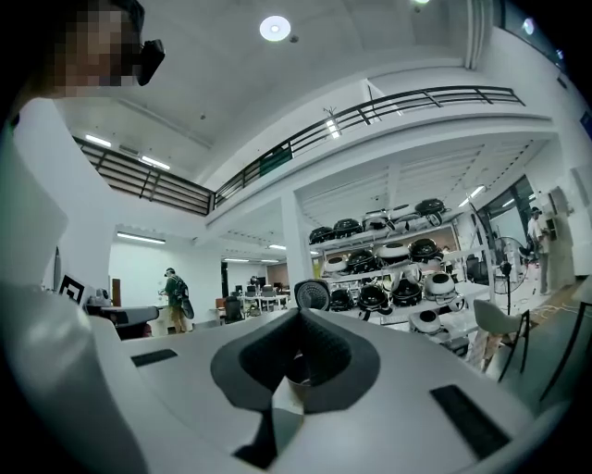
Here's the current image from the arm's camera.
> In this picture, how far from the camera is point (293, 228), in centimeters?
Close to 177.0 centimeters.
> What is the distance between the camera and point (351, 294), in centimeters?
It's roughly 174.5 centimeters from the lens.
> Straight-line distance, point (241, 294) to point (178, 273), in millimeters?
Best guess: 3108 millimeters.
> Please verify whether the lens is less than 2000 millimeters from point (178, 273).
no
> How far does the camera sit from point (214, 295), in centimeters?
The depth is 407.4 centimeters.
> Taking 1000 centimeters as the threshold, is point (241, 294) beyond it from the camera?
no
